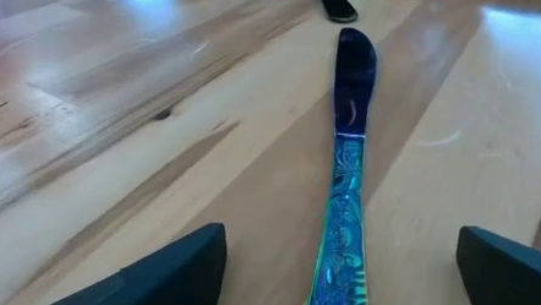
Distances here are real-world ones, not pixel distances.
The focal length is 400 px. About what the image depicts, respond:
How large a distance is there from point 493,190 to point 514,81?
7.9cm

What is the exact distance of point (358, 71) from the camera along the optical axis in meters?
0.175

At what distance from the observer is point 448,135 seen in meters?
0.149

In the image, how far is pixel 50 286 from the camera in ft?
0.352

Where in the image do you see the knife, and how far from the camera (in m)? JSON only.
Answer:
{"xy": [342, 217], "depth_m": 0.112}

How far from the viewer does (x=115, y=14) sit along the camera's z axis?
0.839 ft

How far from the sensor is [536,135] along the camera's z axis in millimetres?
147

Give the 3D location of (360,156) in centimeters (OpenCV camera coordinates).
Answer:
(3.1, 0.1, 13.3)

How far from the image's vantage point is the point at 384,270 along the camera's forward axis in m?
0.105

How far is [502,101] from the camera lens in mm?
165

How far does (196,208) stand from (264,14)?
162 millimetres

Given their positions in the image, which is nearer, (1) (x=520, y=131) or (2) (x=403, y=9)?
(1) (x=520, y=131)

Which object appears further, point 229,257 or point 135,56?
point 135,56

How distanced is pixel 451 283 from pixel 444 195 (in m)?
0.034

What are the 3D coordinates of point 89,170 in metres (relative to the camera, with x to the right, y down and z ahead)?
(-0.063, 0.007, 0.143)

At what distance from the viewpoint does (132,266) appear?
78 millimetres

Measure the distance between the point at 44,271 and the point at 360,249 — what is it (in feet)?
0.286

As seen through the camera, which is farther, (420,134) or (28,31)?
(28,31)
